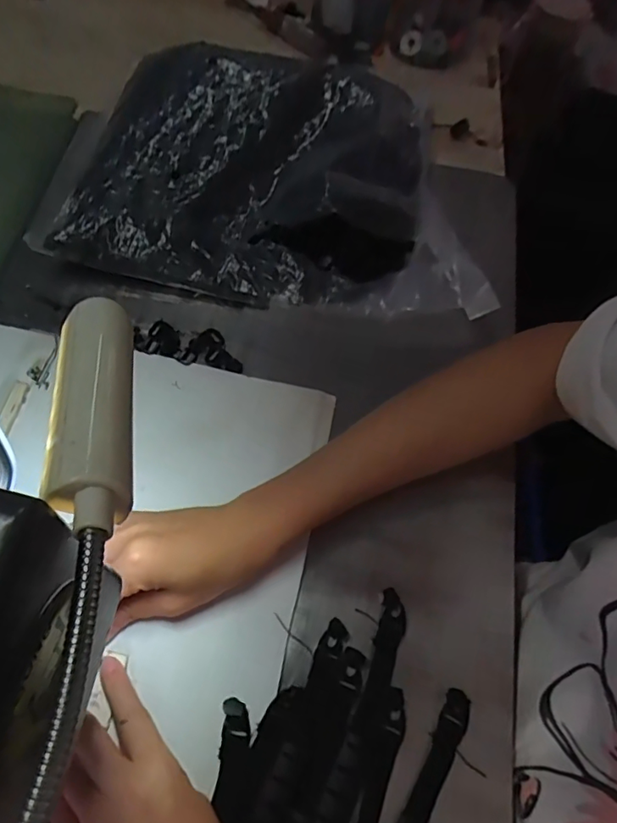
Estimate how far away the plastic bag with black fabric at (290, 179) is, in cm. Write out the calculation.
Endpoints: (25, 231), (500, 305)
Actual size ≈ 40.7 cm
Size in the image = √((500 − 25)² + (305 − 231)²) = 481 px
Focal length ≈ 540 px
Depth = focal length × actual size ÷ size in the image = 540 × 40.7 ÷ 481 = 45.7 cm
